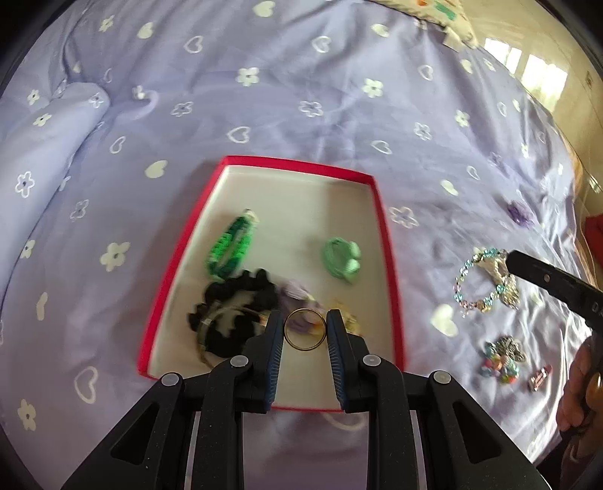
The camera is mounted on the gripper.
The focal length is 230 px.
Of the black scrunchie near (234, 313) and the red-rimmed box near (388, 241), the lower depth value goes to the black scrunchie.
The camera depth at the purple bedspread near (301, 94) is 357mm.
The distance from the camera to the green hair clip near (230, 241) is 233mm.
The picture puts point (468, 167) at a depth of 400mm.
